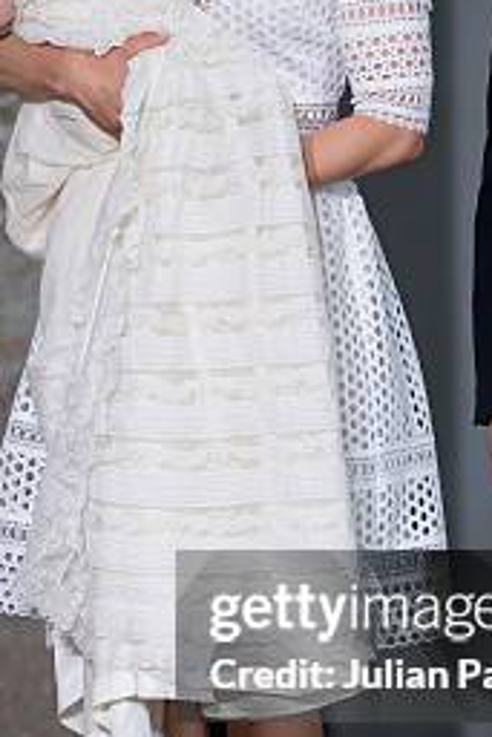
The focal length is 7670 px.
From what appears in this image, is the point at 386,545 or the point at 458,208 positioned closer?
the point at 386,545

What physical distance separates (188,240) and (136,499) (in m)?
0.31

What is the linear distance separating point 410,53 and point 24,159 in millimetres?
587

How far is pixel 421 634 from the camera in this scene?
935cm

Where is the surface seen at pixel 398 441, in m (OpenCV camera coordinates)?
(0.18, 0.09, 9.23)

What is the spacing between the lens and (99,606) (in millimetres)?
8807

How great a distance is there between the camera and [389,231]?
15161 mm

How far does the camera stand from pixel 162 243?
29.0 ft

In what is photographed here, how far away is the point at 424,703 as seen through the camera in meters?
12.2

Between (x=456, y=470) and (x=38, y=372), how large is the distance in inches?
236

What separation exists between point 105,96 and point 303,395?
448mm

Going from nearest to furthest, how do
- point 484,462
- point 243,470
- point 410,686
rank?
1. point 243,470
2. point 410,686
3. point 484,462

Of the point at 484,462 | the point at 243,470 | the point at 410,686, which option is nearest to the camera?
the point at 243,470

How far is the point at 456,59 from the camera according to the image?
14.5 m

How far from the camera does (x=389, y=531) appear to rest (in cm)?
919

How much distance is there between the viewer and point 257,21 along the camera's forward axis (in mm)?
8991

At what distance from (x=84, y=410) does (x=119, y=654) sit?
1.08 ft

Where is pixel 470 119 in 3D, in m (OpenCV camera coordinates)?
(0.43, -0.48, 14.77)

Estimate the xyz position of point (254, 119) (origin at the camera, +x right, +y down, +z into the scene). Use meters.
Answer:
(0.01, -0.29, 8.87)

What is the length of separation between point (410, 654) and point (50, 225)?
0.82m

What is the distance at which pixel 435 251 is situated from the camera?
1509 centimetres

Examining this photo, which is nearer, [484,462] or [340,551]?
[340,551]
